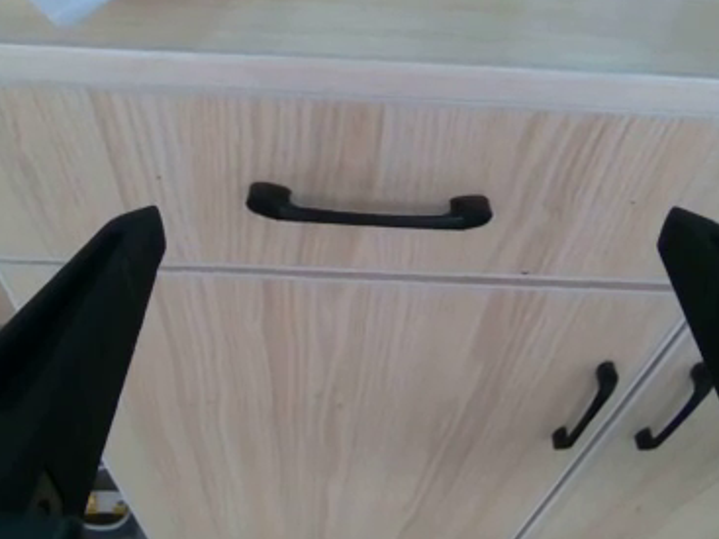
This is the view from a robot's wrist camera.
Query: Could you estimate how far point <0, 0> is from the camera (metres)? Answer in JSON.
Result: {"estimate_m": 0.300}
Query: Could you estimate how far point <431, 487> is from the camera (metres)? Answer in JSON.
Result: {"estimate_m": 0.665}
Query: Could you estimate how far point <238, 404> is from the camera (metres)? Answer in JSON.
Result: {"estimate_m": 0.537}
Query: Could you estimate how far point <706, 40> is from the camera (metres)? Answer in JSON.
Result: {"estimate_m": 0.301}
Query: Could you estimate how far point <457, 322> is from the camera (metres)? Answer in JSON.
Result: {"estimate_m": 0.466}
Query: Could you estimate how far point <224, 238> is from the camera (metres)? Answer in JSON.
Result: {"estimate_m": 0.394}
